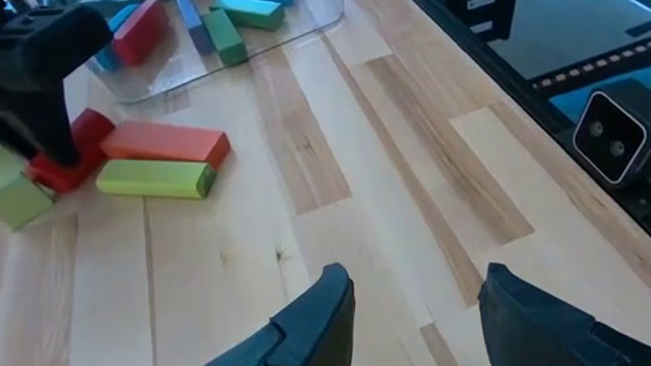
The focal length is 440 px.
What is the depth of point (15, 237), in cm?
28.7
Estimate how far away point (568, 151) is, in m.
0.286
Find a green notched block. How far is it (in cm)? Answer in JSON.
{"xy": [258, 14], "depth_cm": 41.1}
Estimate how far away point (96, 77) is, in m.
0.401
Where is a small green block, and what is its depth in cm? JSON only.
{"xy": [16, 201], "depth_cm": 28.3}
